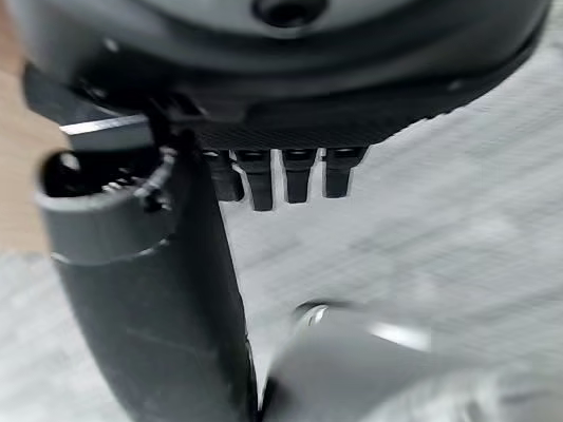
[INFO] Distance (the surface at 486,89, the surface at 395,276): 22.0 in
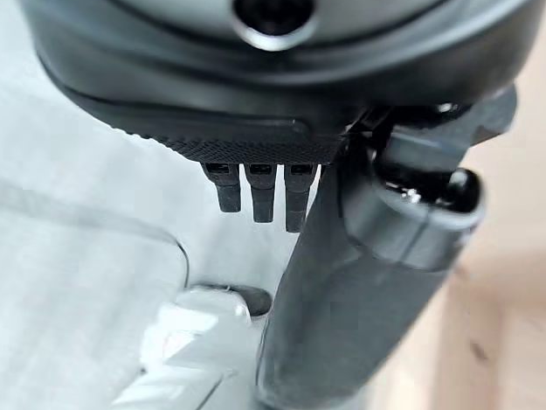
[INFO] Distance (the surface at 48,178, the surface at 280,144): 27.1 in
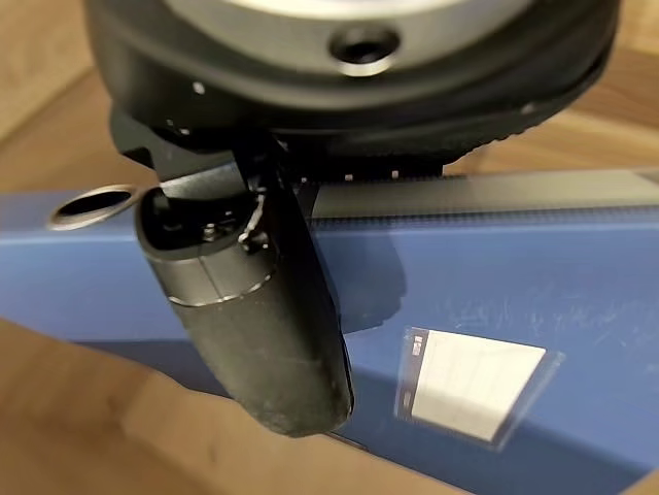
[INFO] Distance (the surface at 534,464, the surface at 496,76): 7.7 in
